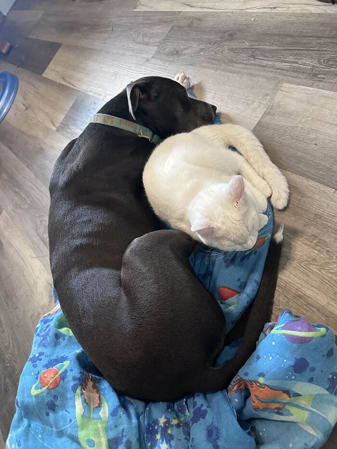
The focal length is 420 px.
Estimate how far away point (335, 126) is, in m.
0.955
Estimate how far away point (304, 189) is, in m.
0.944
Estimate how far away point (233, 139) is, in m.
1.013
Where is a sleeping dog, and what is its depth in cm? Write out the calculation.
Location: (137, 257)
Opposite edges: (106, 105), (166, 399)
Size in the image = √((166 − 106)² + (399 − 105)²) = 300 px
Physical size ≈ 61.4 cm
Distance from the camera = focal length × physical size ÷ size in the image = 420 × 61.4 ÷ 300 = 86.0 cm
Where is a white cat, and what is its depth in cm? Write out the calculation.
Location: (215, 185)
Opposite edges: (146, 164), (284, 206)
Size in the image = √((284 − 146)² + (206 − 164)²) = 144 px
Physical size ≈ 32.3 cm
Distance from the camera = focal length × physical size ÷ size in the image = 420 × 32.3 ÷ 144 = 94.2 cm
